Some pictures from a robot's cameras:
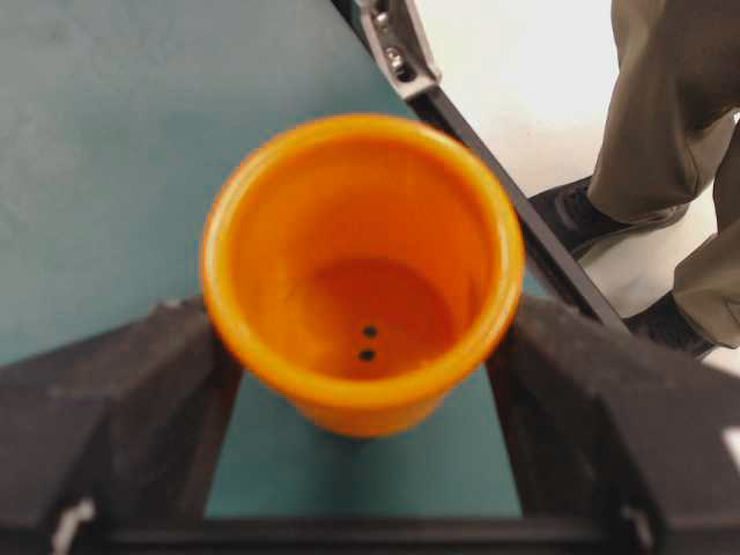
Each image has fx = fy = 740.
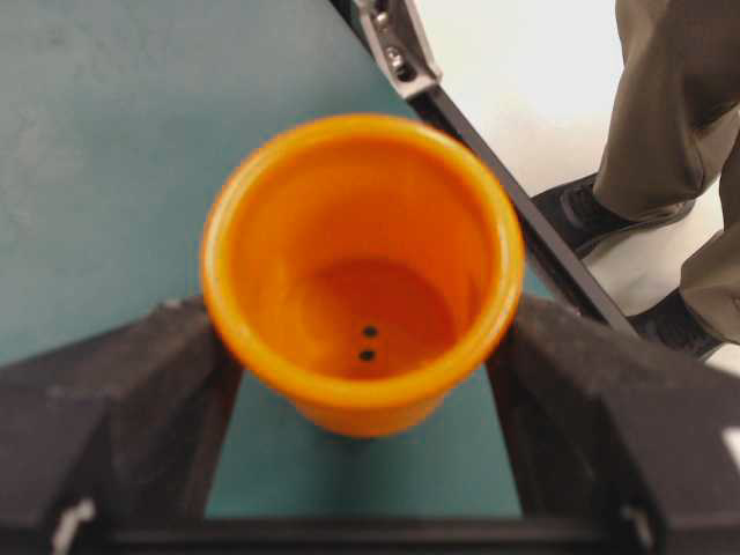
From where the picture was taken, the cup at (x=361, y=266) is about 167 millimeters away.
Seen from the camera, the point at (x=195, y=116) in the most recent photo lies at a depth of 225 millimeters.
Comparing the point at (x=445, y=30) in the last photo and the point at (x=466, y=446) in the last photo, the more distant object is the point at (x=445, y=30) in the last photo.
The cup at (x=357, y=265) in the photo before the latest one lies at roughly 167 millimeters from the camera.
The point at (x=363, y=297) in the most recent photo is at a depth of 169 millimeters.
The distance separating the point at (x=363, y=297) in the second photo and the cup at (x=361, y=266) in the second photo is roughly 8 millimeters.
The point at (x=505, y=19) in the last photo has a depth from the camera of 1132 millimeters.
